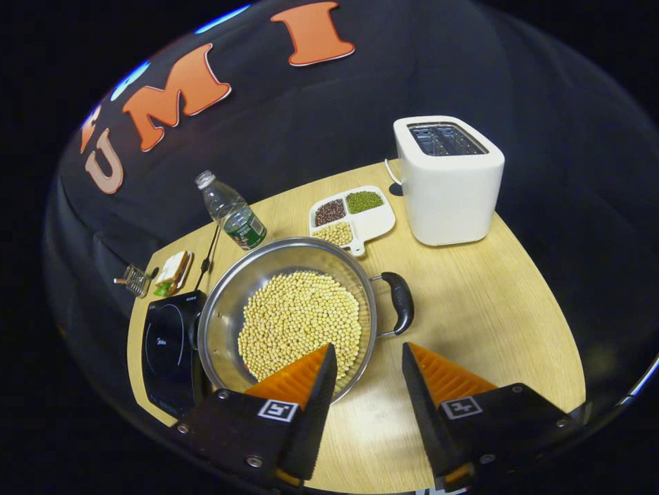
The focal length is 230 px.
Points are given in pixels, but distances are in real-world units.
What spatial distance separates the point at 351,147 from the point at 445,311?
56.3 cm

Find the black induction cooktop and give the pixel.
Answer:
[163, 344]

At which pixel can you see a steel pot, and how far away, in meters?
(224, 324), 0.310 meters

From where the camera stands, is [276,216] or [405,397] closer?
[405,397]

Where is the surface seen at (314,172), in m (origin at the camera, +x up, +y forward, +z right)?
(0.264, 0.656, -0.055)

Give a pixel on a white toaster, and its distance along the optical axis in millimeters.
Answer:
(449,182), 223 millimeters

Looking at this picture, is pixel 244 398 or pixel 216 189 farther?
pixel 216 189

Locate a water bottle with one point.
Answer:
(233, 214)

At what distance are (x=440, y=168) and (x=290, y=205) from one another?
1.372ft

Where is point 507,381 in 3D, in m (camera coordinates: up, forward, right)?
(-0.184, 0.147, 0.202)

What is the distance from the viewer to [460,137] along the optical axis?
0.256m

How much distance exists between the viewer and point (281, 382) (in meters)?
0.094

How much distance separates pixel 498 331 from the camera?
197 mm

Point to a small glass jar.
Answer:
(134, 280)

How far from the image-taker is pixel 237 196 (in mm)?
346

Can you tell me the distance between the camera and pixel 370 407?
0.196 meters

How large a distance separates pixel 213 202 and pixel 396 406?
41.7cm

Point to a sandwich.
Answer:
[174,269]

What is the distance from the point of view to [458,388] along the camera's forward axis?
6.9cm

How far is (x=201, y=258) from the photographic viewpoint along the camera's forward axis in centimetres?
55.3

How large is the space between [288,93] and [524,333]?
28.79 inches

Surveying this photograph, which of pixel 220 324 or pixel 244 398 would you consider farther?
pixel 220 324

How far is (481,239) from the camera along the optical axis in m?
0.298
